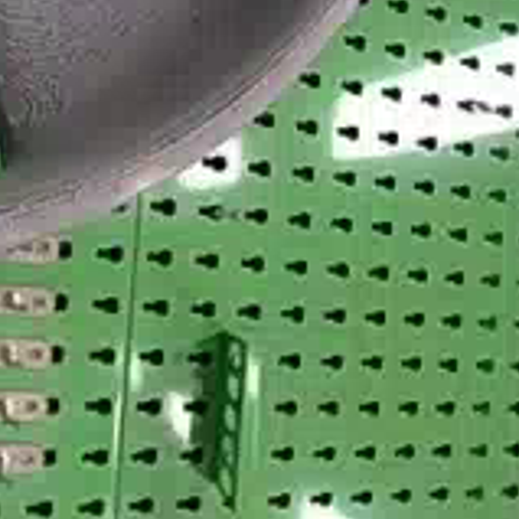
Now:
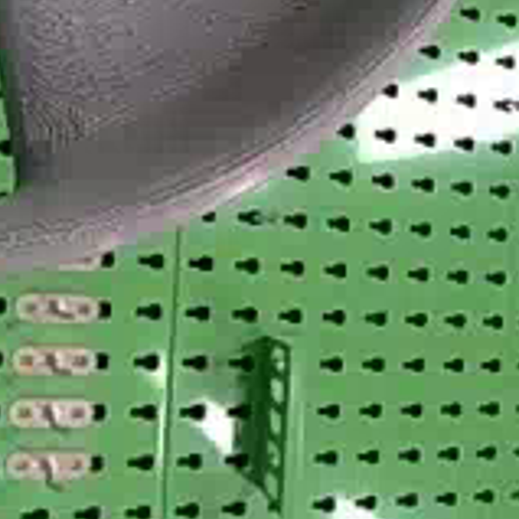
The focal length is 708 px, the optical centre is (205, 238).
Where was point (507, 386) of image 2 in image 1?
[464, 385]
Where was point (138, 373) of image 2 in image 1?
[94, 367]
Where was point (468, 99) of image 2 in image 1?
[432, 99]
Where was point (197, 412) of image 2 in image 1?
[153, 407]
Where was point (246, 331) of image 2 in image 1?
[204, 326]
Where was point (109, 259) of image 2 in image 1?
[66, 250]
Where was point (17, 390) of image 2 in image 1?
out of view
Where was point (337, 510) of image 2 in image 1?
[292, 506]
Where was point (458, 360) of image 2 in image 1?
[416, 359]
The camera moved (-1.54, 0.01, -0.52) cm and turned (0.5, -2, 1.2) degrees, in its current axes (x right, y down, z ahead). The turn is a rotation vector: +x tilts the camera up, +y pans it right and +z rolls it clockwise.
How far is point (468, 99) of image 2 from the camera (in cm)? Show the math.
Same point in image 1: (432, 99)
Lens distortion: small
Without the rotation = (432, 99) rotated by (-0.5, 2, -1.2) degrees = (456, 99)
Parallax in x = 456 - 468 = -12 px
Pixels from centre = 456 - 205 = 251 px
Depth = (focal length * move right - pixels from centre * move ahead) / parallax = (708 * (-1.54) - 251 * (-0.52)) / (-12) = (-1090.32 - (-130.52)) / (-12) = -959.8 / (-12) = 80.0 cm
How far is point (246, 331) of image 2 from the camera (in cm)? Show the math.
Same point in image 1: (204, 326)
Lens distortion: small
Without the rotation = (204, 326) rotated by (-0.5, 2, -1.2) degrees = (231, 332)
Parallax in x = 231 - 246 = -15 px
Pixels from centre = 231 - 205 = 26 px
Depth = (focal length * move right - pixels from centre * move ahead) / parallax = (708 * (-1.54) - 26 * (-0.52)) / (-15) = (-1090.32 - (-13.52)) / (-15) = -1076.8 / (-15) = 71.8 cm
